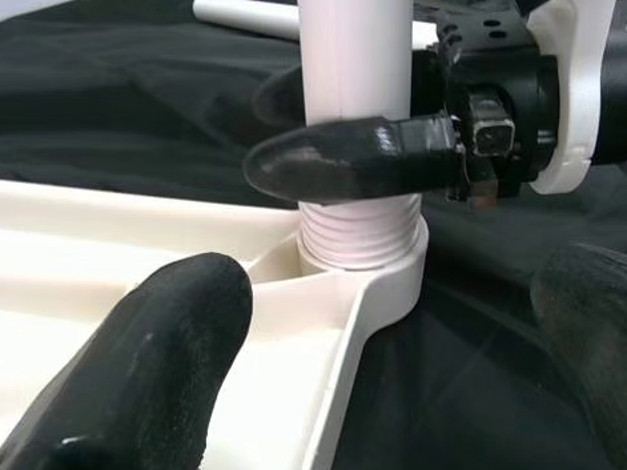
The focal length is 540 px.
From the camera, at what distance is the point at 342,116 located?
186 mm

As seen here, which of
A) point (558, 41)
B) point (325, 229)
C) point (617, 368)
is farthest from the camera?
point (325, 229)

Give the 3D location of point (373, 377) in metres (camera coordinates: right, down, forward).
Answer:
(0.024, 0.056, 0.210)

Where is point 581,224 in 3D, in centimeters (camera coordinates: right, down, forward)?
(14.3, -0.6, 27.8)

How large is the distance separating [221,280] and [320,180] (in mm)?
92

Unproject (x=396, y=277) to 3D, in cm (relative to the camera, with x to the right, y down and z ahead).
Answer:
(3.3, 1.7, 21.5)

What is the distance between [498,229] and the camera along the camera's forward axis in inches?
10.77

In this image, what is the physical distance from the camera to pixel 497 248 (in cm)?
26.2

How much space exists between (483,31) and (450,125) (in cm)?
3.5

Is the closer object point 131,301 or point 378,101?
point 131,301

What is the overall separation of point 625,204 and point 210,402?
0.931 feet

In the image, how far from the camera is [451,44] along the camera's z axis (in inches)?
6.98

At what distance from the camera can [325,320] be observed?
0.709 feet

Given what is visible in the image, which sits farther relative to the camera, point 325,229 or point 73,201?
point 73,201

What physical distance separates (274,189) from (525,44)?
94 millimetres

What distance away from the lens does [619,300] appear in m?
0.073

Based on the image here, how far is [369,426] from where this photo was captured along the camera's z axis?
0.192 meters

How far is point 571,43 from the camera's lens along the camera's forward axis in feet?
0.522

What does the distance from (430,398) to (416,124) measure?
10.2 cm

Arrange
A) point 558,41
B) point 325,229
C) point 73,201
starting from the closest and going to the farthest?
point 558,41 → point 325,229 → point 73,201

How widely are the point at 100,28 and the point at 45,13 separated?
1.78 inches

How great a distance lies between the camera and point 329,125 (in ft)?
0.587

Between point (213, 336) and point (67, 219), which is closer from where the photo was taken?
point (213, 336)
